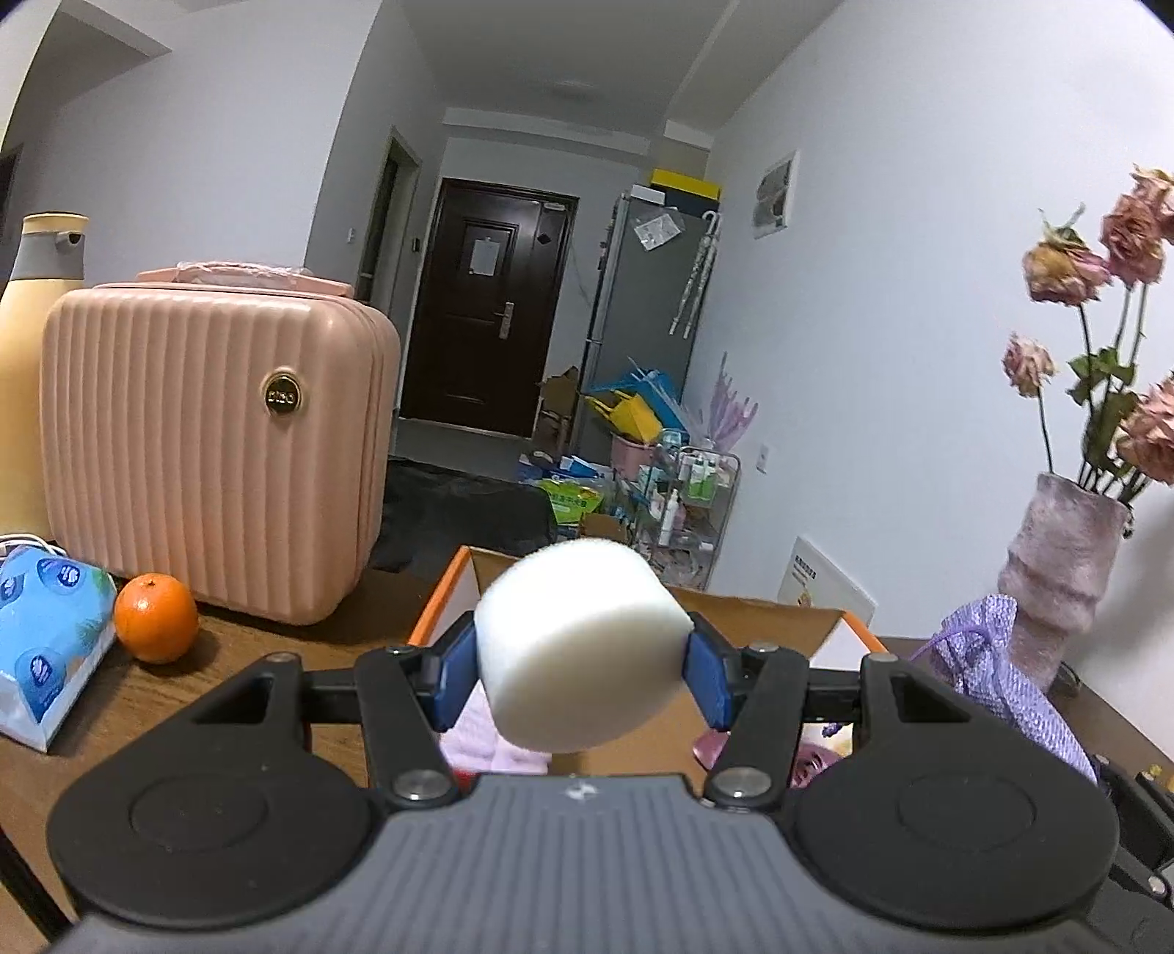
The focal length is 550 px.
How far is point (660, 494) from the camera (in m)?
2.15
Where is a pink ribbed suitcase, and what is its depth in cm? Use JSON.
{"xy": [218, 428], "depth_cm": 30.0}
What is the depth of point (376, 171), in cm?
269.7
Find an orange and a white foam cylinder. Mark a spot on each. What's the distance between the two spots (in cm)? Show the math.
Orange: pixel (156, 621), depth ~ 26.3 cm
White foam cylinder: pixel (580, 634), depth ~ 12.0 cm
Offset across the image ~ 27.5 cm
Depth offset = 26.3 - 12.0 = 14.3 cm
Distance = sqrt(offset across the image**2 + depth offset**2) = sqrt(27.5**2 + 14.3**2) = 31.0 cm
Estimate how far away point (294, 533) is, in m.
0.33
